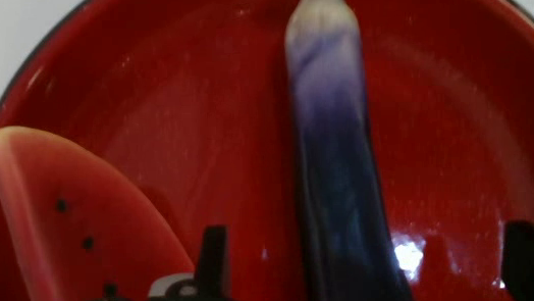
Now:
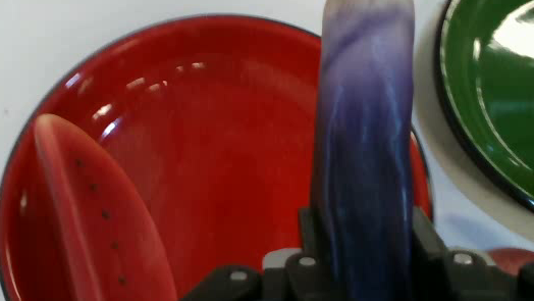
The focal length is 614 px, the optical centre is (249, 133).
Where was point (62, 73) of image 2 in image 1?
[44, 29]
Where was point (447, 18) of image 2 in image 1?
out of view
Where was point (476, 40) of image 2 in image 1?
out of view
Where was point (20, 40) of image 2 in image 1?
out of view
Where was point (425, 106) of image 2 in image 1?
out of view
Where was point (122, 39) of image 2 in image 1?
out of view
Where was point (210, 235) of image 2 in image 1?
[271, 269]
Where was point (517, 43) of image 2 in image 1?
out of view
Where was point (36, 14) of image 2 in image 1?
out of view
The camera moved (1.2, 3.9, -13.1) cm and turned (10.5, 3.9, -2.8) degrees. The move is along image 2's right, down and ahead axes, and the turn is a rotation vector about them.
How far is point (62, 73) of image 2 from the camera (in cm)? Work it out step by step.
In image 1: (44, 29)
Lens distortion: small
Corrected for the turn = (44, 29) rotated by (-10.5, -3.9, 2.8) degrees = (3, 130)
Disparity in x = 3 − 62 = -59 px
Pixels from centre = 3 − 249 = -246 px
Depth = (focal length × move right − pixels from centre × move ahead) ÷ disparity = (614 × 1.2 − (-246) × (-13.1)) ÷ (-59) = (736.8 − 3222.6) ÷ (-59) = -2485.8 ÷ (-59) = 42.1 cm
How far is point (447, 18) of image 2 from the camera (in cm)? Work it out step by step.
In image 1: out of view, so can't triangulate
Estimated depth ≈ 39.0 cm
